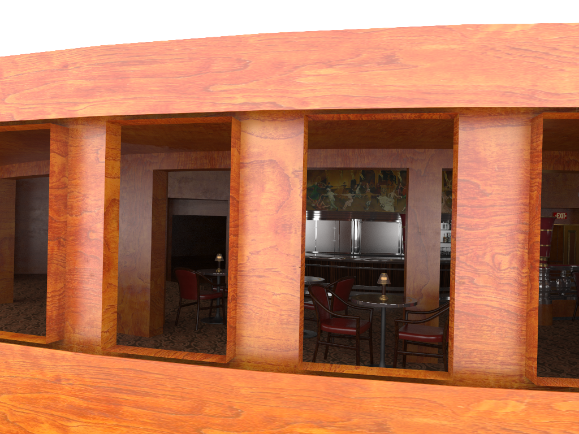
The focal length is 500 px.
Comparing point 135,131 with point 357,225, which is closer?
point 135,131

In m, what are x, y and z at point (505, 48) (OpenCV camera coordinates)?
(1.12, -0.91, 2.60)

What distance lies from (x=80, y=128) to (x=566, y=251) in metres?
16.2

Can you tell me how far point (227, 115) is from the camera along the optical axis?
3090mm

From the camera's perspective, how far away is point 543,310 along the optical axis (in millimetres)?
7462

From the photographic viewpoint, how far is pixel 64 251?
3.40m

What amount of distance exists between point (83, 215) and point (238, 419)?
168 cm

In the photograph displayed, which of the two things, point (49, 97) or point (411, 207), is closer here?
point (49, 97)

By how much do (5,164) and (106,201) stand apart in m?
5.72

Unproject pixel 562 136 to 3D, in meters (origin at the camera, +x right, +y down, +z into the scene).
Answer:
(2.38, -0.76, 4.37)

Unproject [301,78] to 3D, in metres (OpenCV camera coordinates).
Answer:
(0.07, -0.80, 2.77)

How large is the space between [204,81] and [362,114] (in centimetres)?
93

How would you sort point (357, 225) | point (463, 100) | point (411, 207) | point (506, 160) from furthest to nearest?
point (357, 225), point (411, 207), point (506, 160), point (463, 100)

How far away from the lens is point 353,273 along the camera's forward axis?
12034 mm

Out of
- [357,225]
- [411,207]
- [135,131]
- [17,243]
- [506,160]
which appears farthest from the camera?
[357,225]

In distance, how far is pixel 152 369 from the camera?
9.76ft

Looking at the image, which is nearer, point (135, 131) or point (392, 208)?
point (135, 131)

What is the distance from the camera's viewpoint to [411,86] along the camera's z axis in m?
2.67

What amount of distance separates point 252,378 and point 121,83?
191 centimetres

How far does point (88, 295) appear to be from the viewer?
3.35 metres

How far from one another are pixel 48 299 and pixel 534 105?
312 cm

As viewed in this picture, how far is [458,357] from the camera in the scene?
2.84 meters

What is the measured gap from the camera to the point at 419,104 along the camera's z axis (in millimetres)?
2662
